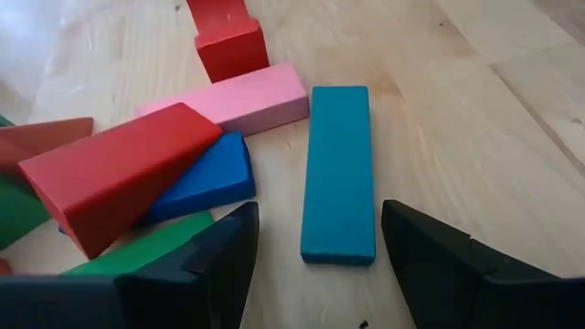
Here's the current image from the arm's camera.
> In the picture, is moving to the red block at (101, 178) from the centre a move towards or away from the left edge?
towards
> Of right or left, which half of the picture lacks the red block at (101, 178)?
right
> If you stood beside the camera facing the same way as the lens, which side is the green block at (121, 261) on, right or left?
left
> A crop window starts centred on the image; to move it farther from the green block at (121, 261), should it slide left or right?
right
